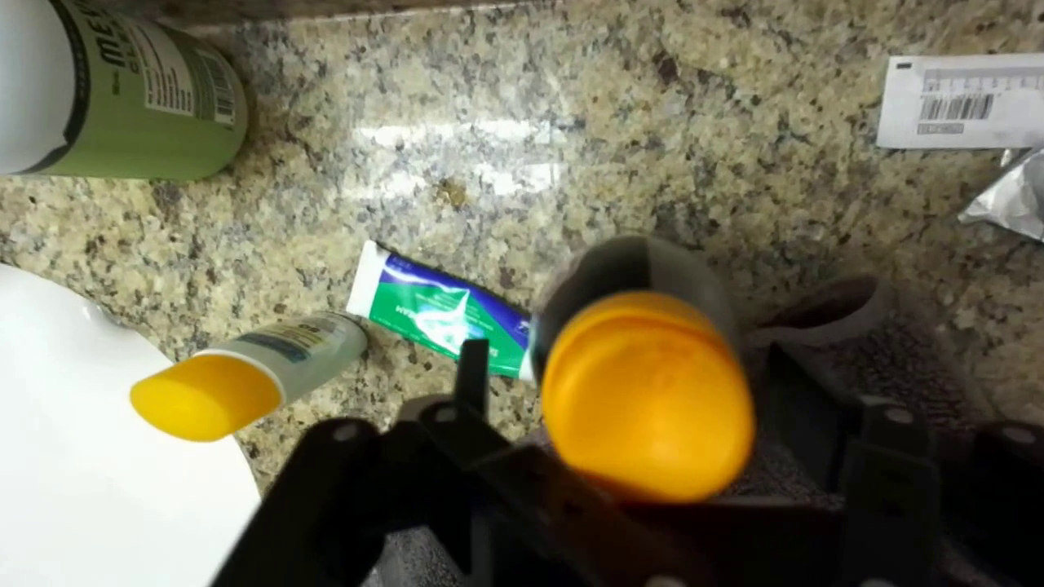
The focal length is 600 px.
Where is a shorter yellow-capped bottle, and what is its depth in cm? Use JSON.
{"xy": [254, 374], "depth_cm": 20.7}
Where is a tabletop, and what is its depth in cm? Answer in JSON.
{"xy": [750, 122], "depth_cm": 25.1}
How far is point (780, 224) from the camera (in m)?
0.256
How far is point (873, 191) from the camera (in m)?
0.249
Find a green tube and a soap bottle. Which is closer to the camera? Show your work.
Green tube: pixel (444, 309), depth ≈ 27.3 cm
Soap bottle: pixel (147, 98), depth ≈ 21.6 cm
Depths: 21.6 < 27.3
Closer to the camera: soap bottle
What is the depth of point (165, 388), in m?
0.183
